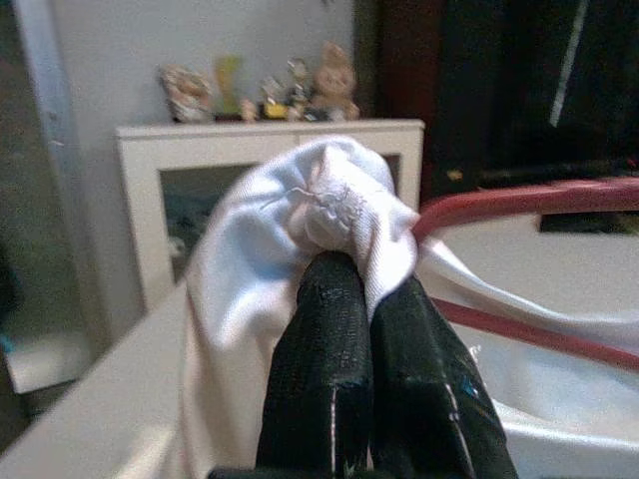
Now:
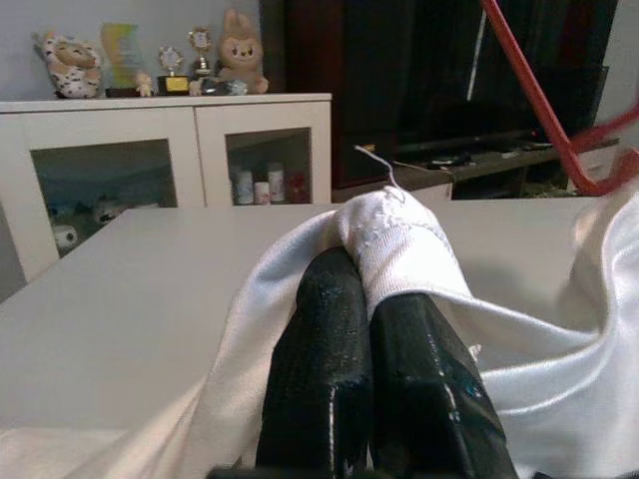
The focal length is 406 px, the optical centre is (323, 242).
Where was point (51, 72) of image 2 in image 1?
[170, 99]
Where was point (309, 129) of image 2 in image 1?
[399, 155]
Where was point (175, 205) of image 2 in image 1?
hidden
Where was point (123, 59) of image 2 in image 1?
[230, 87]
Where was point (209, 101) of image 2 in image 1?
[305, 126]
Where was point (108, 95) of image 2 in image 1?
[216, 120]
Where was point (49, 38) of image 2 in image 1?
[170, 69]
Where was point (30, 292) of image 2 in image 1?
[175, 299]
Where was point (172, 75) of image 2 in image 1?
[273, 102]
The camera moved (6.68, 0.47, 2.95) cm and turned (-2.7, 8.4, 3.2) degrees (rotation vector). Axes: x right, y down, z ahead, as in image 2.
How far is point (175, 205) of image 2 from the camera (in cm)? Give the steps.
In image 1: hidden, so can't triangulate
Depth ≈ 90.2 cm
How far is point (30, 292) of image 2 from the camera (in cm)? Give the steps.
In image 1: (175, 299)
Lens distortion: small
Without the rotation = (175, 299) rotated by (2.7, -8.4, -3.2) degrees = (108, 293)
Shift in x = 108 - 30 = 78 px
Pixels from centre = 108 - 323 = -215 px
Depth = (focal length * move right - pixels from centre * move ahead) / shift = (406 * 6.68 - (-215) * 2.95) / 78 = (2712.08 - (-634.25)) / 78 = 3346.33 / 78 = 42.9 cm
